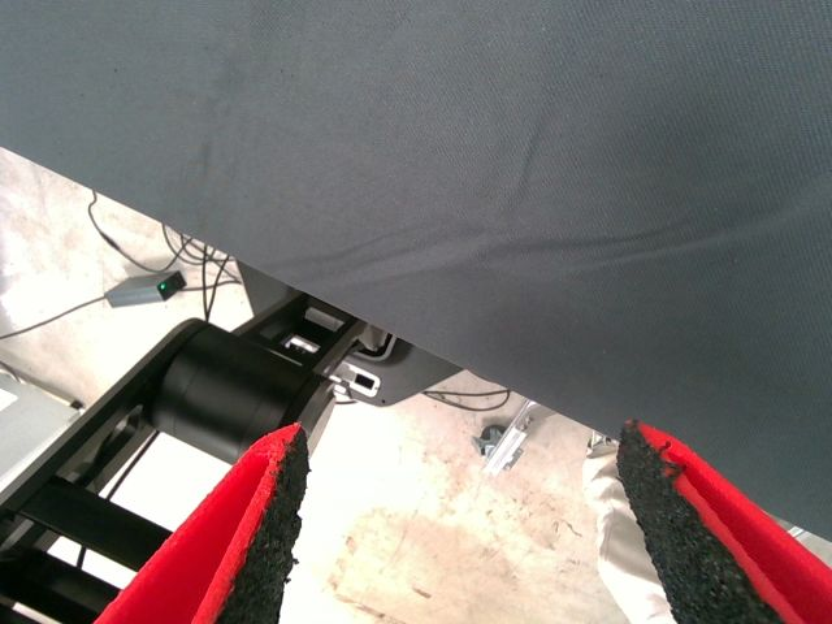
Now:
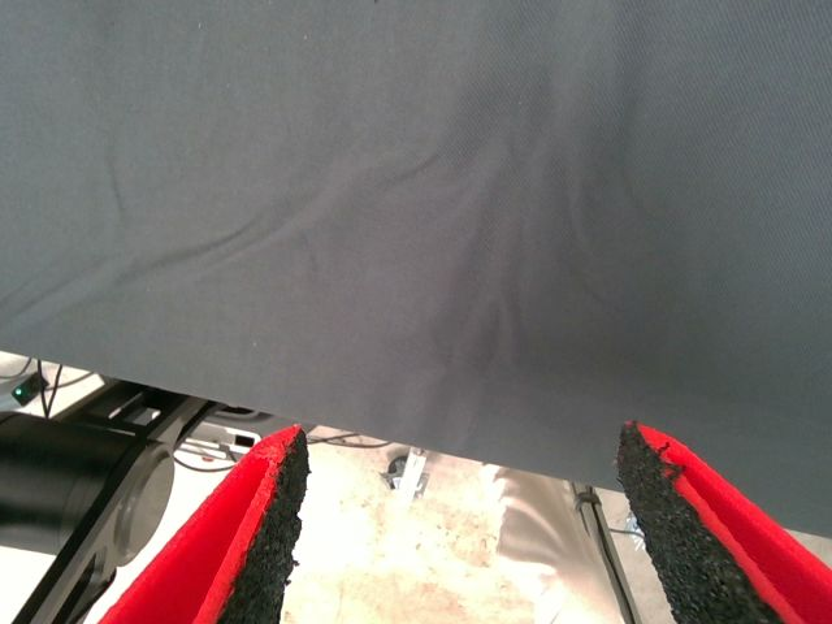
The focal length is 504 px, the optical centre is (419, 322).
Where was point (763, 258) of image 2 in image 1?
out of view
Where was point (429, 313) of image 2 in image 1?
out of view
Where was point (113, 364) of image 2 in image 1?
[429, 336]
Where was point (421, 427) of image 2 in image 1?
[749, 476]
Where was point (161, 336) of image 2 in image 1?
[498, 320]
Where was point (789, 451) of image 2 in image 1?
out of view
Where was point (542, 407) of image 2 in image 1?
out of view
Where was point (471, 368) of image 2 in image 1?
out of view
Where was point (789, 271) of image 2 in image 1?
out of view
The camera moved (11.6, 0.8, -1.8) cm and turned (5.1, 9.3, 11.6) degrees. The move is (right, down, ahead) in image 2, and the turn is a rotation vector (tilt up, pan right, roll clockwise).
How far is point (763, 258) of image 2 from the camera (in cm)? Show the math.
Match in image 1: out of view, so can't triangulate
Depth by eye ≈ 19.7 cm
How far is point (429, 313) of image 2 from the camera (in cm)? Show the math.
Match in image 1: out of view, so can't triangulate
Depth by eye ≈ 21.5 cm
